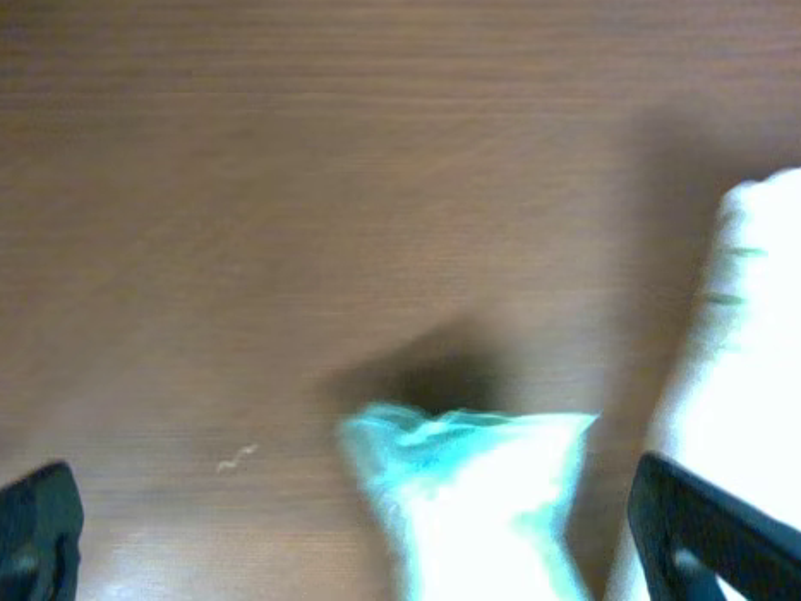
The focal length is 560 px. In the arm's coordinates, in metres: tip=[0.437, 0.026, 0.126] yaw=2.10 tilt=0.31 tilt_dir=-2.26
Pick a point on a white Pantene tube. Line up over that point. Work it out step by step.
White Pantene tube: at (786, 332)
Where the gripper would land: (393, 323)
Gap right in the image ≈ 0.141 m
Gap up in the image ≈ 0.006 m
Image right, in the arm's axes = (cos(yaw), sin(yaw)) = (cos(2.10), sin(2.10)) = (-0.505, 0.863)
Image up, in the arm's axes = (-sin(yaw), cos(yaw)) = (-0.863, -0.505)
Move = gap right × image right + gap up × image up = 0.141 × (-0.505, 0.863) + 0.006 × (-0.863, -0.505) = (-0.076, 0.119) m
New position = tip + move = (0.437, 0.026) + (-0.076, 0.119) = (0.361, 0.145) m
Length of the move = √((-0.076)² + 0.119²) = 0.141 m
Lined up to begin with (within 0.02 m)? 0.141 ≥ 0.02, so no
